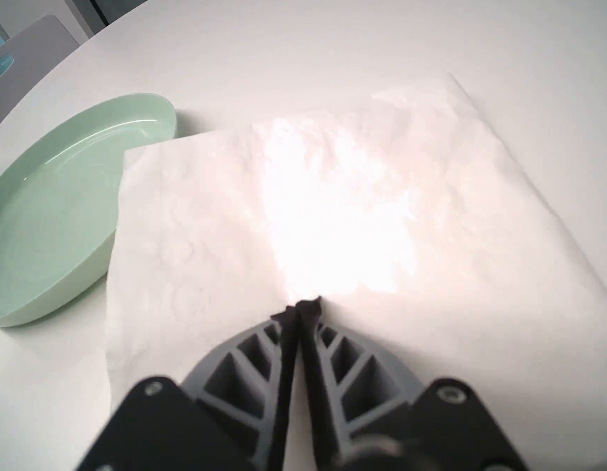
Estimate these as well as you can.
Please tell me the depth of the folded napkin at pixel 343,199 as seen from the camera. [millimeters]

Roughly 148 mm.

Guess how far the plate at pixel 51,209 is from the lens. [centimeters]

Roughly 22.2 cm.

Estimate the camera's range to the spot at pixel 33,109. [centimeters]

Roughly 39.7 cm.

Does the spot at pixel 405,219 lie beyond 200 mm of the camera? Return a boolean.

False

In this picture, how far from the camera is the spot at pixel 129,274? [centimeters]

Roughly 14.7 cm.

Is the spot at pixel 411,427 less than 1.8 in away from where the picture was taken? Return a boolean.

False

